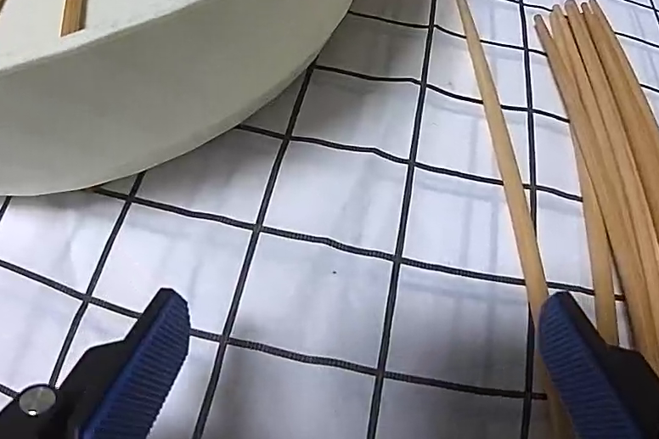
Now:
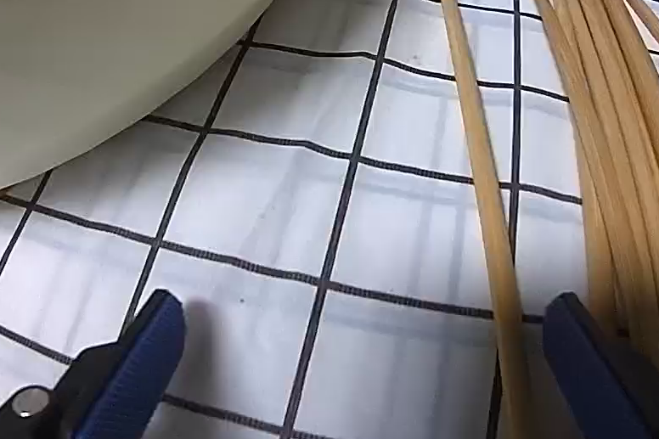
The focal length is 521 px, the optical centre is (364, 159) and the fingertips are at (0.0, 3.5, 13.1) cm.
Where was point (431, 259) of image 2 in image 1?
[475, 240]
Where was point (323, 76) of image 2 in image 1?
[380, 97]
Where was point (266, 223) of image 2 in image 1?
[347, 213]
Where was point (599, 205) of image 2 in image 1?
[599, 207]
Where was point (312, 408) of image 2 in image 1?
[397, 352]
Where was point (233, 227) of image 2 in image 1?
[321, 215]
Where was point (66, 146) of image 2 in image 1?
[164, 152]
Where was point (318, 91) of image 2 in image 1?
[378, 108]
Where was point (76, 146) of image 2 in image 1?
[173, 151]
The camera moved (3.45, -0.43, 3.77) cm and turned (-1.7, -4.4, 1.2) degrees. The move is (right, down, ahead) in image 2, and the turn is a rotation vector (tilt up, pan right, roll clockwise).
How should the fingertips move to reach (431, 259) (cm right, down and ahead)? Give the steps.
In image 1: (475, 240)
Lens distortion: small
With the camera's turn undone = (475, 240) rotated by (1.7, 4.4, -1.2) degrees = (519, 223)
Shift in x = 519 - 431 = 88 px
Pixels from centre = 519 - 364 = 155 px
Depth = (focal length × move right - pixels from centre × move ahead) / shift = (521 × 3.45 - 155 × 3.77) / 88 = (1797.45 - 584.35) / 88 = 1213.1 / 88 = 13.8 cm
Right of the camera = (x - centre x) × depth / focal length = (431 - 364) × 13.8 / 521 = 1.8 cm
Down from the camera = (y - centre y) × depth / focal length = (259 - 159) × 13.8 / 521 = 2.6 cm
From the fingertips = (right, down, depth) - fingertips = (1.8, 2.6, 13.8) - (0.0, 3.5, 13.1) = (1.8, -0.9, 0.7) cm
Would closing now pinch that exact spot? maybe
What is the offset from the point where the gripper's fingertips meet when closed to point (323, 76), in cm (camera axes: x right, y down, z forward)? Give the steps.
In image 1: (380, 97)
Lens distortion: small
With the camera's turn undone = (380, 97) rotated by (1.7, 4.4, -1.2) degrees = (419, 80)
Shift in x = 419 - 323 = 96 px
Pixels from centre = 419 - 364 = 55 px
Depth = (focal length × move right - pixels from centre × move ahead) / shift = (521 × 3.45 - 55 × 3.77) / 96 = (1797.45 - 207.35) / 96 = 1590.1 / 96 = 16.6 cm
Right of the camera = (x - centre x) × depth / focal length = (323 - 364) × 16.6 / 521 = -1.3 cm
Down from the camera = (y - centre y) × depth / focal length = (76 - 159) × 16.6 / 521 = -2.6 cm
From the fingertips = (right, down, depth) - fingertips = (-1.3, -2.6, 16.6) - (0.0, 3.5, 13.1) = (-1.3, -6.1, 3.5) cm
Would closing now pinch that exact spot? no
